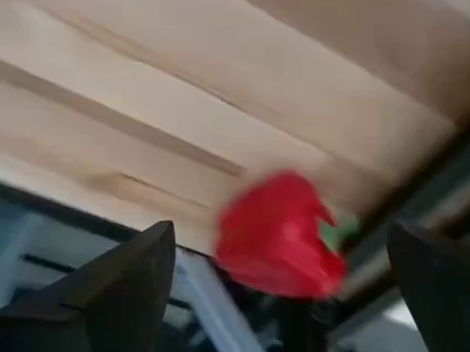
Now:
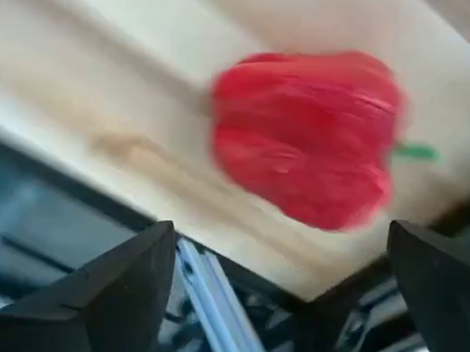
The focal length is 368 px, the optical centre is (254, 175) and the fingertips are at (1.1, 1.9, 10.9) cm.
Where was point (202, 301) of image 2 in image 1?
[199, 299]
